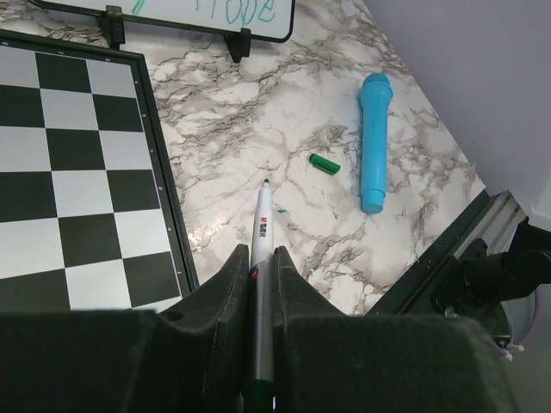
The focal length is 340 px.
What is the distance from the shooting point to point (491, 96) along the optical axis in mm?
638

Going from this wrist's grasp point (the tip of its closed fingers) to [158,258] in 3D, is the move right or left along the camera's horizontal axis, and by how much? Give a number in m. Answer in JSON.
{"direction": "left", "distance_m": 0.083}

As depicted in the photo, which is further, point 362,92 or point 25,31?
point 362,92

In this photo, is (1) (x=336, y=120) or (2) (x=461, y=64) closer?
(1) (x=336, y=120)

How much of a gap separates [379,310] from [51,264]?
12.65 inches

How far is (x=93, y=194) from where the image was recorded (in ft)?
0.801

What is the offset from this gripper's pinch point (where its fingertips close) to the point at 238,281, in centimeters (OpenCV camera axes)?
(-0.5, 0.3, -4.6)

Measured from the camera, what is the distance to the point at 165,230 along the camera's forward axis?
264 mm

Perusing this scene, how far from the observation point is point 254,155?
371mm

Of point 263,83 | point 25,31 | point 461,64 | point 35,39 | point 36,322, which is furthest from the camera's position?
point 461,64

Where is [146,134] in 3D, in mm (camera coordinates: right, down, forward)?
(-112, -65, 287)

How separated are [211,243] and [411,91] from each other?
53.6 cm

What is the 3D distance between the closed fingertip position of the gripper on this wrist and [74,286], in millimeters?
145

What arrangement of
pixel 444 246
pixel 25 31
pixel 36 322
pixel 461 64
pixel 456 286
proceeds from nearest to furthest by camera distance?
pixel 36 322
pixel 25 31
pixel 456 286
pixel 444 246
pixel 461 64

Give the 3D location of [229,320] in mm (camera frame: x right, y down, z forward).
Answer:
(-10, 23, 72)

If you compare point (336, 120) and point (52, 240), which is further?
point (336, 120)

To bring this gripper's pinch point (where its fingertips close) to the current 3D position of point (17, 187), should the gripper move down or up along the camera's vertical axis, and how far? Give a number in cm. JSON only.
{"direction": "up", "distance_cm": 3.4}

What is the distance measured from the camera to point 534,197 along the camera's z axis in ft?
2.166

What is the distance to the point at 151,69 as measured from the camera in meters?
0.343

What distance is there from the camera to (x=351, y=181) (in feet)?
1.449

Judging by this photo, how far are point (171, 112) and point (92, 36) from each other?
101 millimetres

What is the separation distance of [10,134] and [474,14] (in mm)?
731

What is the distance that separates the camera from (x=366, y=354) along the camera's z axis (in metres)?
0.031

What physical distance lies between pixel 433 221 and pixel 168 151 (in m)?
0.398

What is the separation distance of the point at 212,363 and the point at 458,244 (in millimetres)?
557

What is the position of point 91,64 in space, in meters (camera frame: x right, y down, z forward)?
(-0.159, -0.125, 0.285)

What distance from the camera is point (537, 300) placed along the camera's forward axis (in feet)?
1.885
